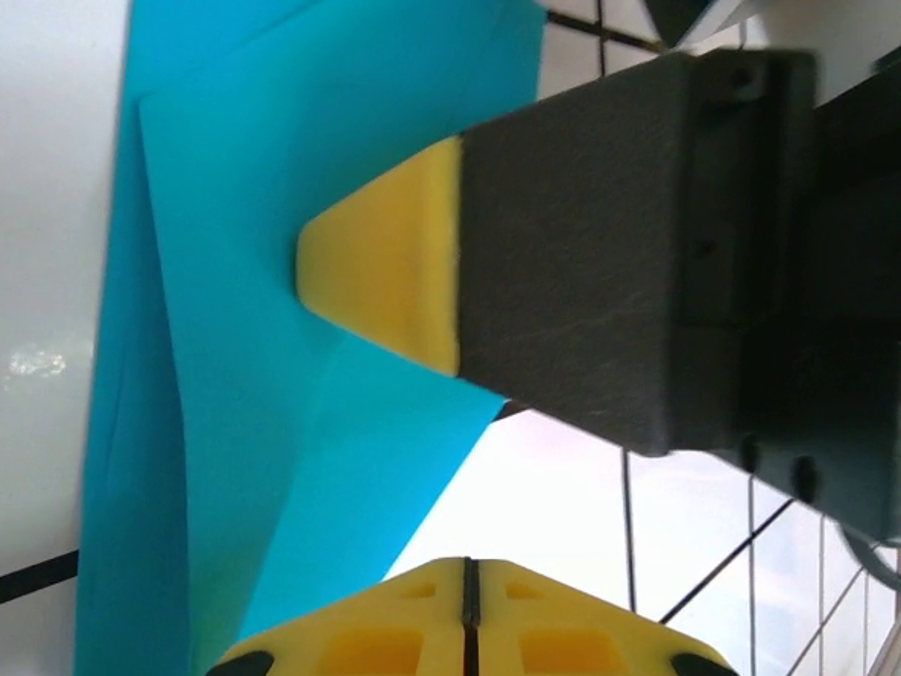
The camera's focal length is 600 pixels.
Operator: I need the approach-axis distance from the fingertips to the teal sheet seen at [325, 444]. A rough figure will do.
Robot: It's 0.03 m.
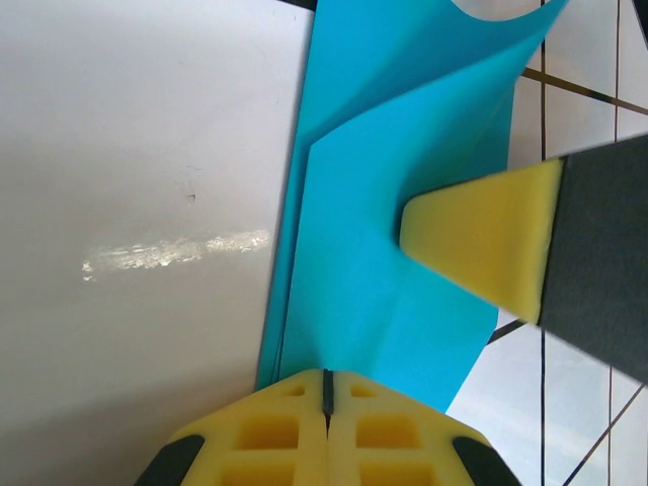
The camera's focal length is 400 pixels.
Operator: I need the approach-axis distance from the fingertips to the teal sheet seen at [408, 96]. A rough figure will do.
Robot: It's 0.04 m.
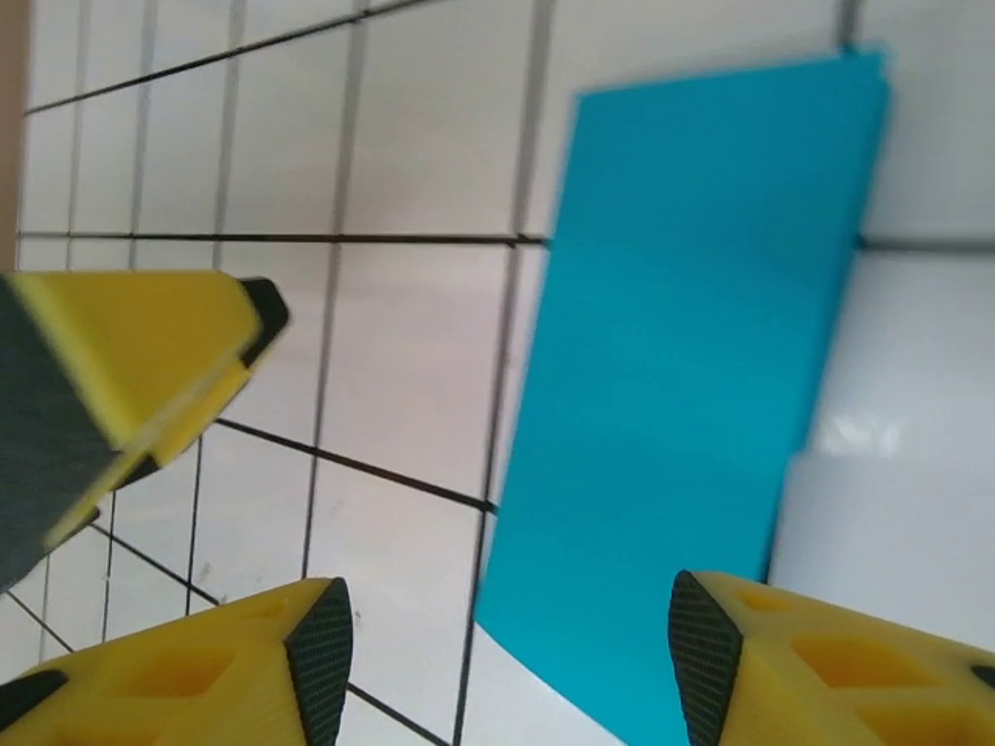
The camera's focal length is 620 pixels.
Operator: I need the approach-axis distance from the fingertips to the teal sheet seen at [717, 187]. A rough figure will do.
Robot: It's 0.11 m.
